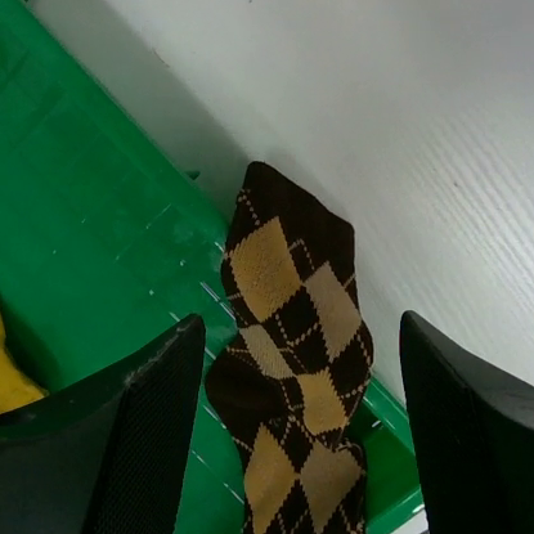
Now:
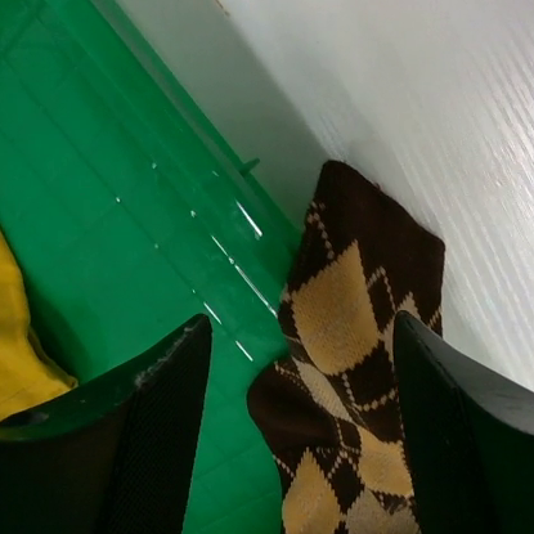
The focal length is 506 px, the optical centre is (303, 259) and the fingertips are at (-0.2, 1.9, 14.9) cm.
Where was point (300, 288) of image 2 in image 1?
[235, 247]
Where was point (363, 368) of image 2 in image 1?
[290, 305]
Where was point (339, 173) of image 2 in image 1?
[260, 168]
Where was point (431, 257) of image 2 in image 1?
[343, 237]
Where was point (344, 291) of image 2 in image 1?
[270, 249]
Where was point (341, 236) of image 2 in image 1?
[265, 211]
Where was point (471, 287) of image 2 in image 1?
[380, 262]
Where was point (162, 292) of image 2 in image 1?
[125, 299]
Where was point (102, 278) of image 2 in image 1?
[70, 292]
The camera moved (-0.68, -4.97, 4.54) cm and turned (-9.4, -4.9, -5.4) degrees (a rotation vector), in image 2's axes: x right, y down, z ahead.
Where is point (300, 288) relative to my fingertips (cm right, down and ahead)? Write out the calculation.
In image 1: (235, 247)
Lens distortion: small
Corrected for the turn = (235, 247) rotated by (9.4, 4.9, 5.4) degrees = (283, 159)
Parallax in y = 159 - 288 = -129 px
Pixels from centre = 159 - 259 = -100 px
Depth = (focal length * move down - pixels from centre * move ahead) / parallax = (506 * (-4.97) - (-100) * 4.54) / (-129) = (-2514.82 - (-454)) / (-129) = -2060.82 / (-129) = 16.0 cm
Right of the camera = (x - centre x) * depth / focal length = (300 - 303) * 16.0 / 506 = -0.1 cm
Down from the camera = (y - centre y) * depth / focal length = (288 - 259) * 16.0 / 506 = 0.9 cm
From the fingertips = (right, down, depth) - fingertips = (-0.1, 0.9, 16.0) - (-0.2, 1.9, 14.9) = (0.1, -1.0, 1.1) cm
Between the fingers? maybe
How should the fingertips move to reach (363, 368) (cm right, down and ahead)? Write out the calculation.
In image 1: (290, 305)
Lens distortion: small
Corrected for the turn = (290, 305) rotated by (9.4, 4.9, 5.4) degrees = (333, 222)
Parallax in y = 222 - 368 = -146 px
Pixels from centre = 222 - 259 = -37 px
Depth = (focal length * move down - pixels from centre * move ahead) / parallax = (506 * (-4.97) - (-37) * 4.54) / (-146) = (-2514.82 - (-167.98)) / (-146) = -2346.84 / (-146) = 16.1 cm
Right of the camera = (x - centre x) * depth / focal length = (363 - 303) * 16.1 / 506 = 1.9 cm
Down from the camera = (y - centre y) * depth / focal length = (368 - 259) * 16.1 / 506 = 3.5 cm
From the fingertips = (right, down, depth) - fingertips = (1.9, 3.5, 16.1) - (-0.2, 1.9, 14.9) = (2.1, 1.6, 1.2) cm
Between the fingers? no
